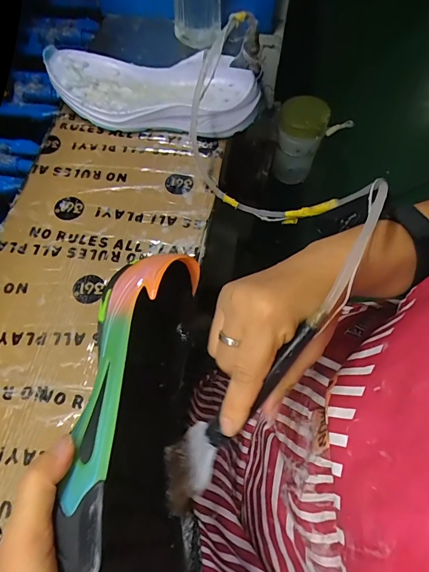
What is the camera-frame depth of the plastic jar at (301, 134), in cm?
60.8
